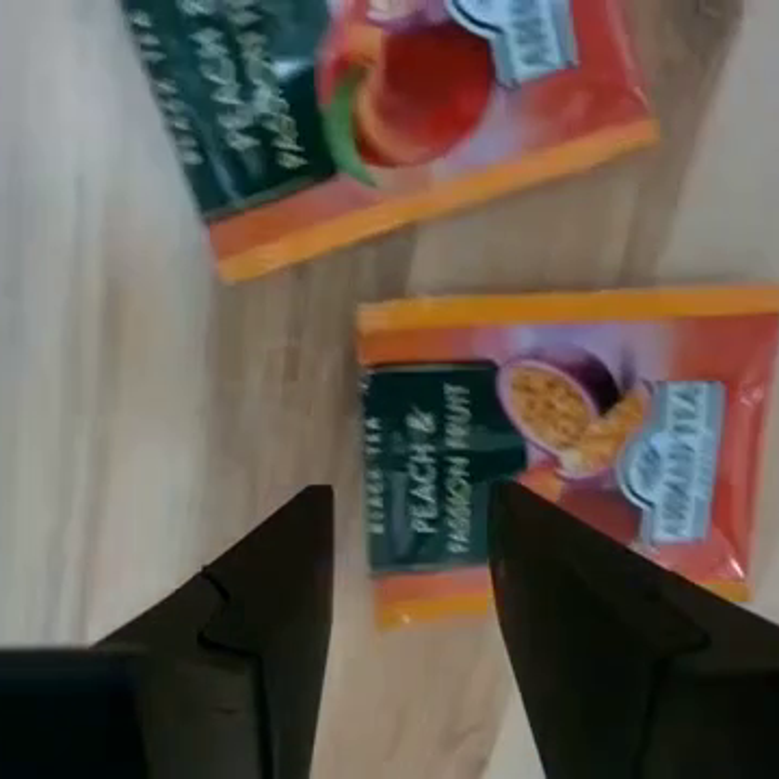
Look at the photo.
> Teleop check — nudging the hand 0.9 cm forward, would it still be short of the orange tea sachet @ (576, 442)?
Yes.
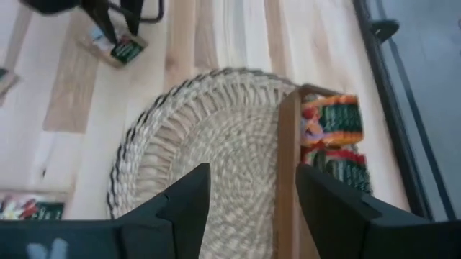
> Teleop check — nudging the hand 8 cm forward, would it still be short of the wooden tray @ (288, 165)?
Yes.
